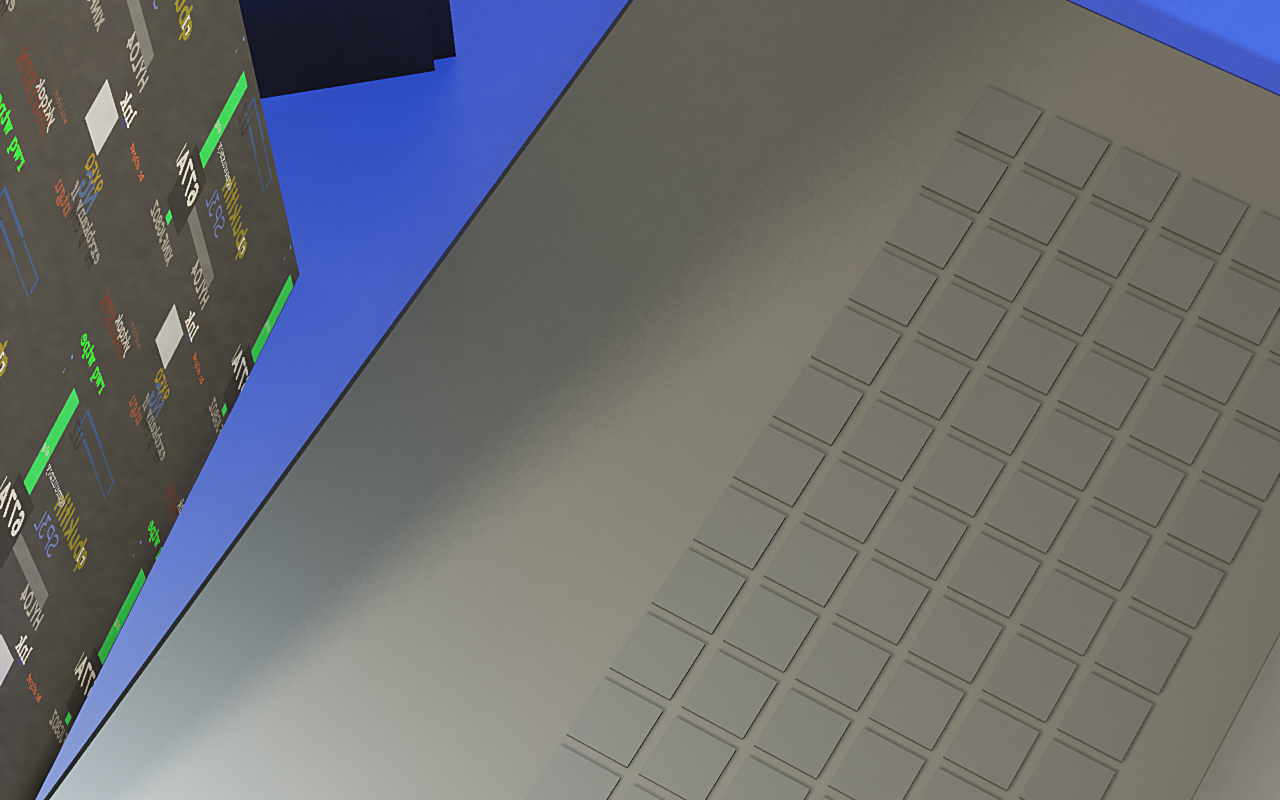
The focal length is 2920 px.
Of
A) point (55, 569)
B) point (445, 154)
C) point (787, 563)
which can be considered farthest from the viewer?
point (445, 154)

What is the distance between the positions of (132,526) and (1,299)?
0.121 meters

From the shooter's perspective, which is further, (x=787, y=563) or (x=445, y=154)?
(x=445, y=154)

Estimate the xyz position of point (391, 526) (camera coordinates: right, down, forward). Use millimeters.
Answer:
(-58, 30, 687)

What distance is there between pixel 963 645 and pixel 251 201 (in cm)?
19.5

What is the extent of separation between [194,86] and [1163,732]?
0.259 m

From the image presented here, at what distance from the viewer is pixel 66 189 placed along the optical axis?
57.6cm

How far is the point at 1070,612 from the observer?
2.205ft

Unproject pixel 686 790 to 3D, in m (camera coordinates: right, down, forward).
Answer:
(0.010, 0.087, 0.652)

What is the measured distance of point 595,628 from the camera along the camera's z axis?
67.3cm

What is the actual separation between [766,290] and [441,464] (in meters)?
0.092

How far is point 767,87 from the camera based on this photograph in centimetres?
74.6

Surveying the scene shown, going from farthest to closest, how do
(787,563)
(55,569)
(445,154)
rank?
(445,154) → (787,563) → (55,569)

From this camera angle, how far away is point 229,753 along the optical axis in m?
0.659

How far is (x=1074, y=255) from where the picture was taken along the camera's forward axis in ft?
2.359

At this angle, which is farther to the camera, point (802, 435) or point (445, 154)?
point (445, 154)

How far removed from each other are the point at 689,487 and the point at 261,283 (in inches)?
4.56

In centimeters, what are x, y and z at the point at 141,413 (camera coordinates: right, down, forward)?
(-11.2, 0.3, 65.5)

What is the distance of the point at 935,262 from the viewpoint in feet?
2.358

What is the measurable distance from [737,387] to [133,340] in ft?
0.492

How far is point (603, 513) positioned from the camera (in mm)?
687

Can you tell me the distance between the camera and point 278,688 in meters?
0.667
